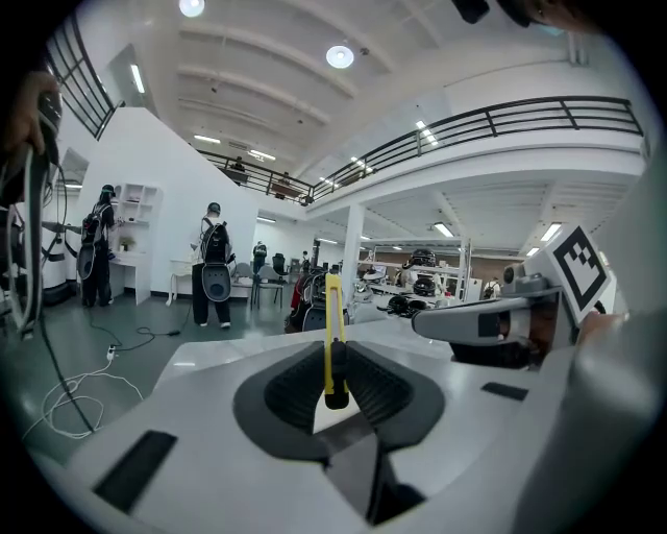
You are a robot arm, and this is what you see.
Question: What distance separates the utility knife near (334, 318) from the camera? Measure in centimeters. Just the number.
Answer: 12.0

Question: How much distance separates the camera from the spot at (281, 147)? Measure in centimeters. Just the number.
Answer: 459.1

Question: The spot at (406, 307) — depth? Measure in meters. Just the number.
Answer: 2.302

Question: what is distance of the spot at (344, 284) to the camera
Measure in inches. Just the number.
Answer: 130.5

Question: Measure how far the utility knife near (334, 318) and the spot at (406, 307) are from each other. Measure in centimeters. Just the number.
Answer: 254.1

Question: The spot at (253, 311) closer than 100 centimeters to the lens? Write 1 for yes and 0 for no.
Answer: 0

